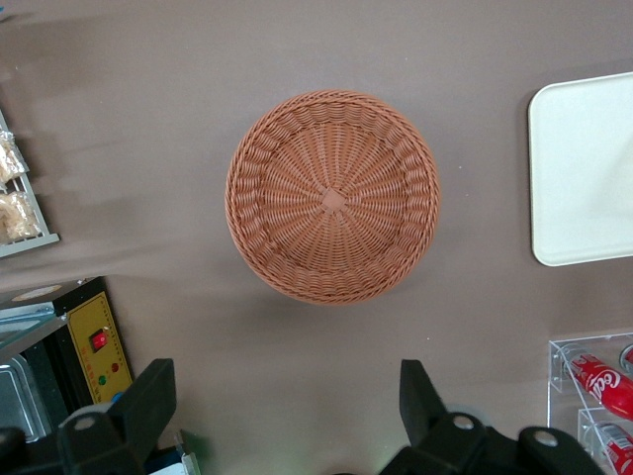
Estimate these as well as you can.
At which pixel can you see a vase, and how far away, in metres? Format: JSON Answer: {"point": null, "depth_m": null}
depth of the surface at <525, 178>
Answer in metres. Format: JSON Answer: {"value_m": 0.57}
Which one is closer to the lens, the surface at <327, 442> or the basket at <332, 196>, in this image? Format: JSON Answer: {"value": "basket at <332, 196>"}
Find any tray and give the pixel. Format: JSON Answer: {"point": [585, 168]}
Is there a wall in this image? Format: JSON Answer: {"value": false}
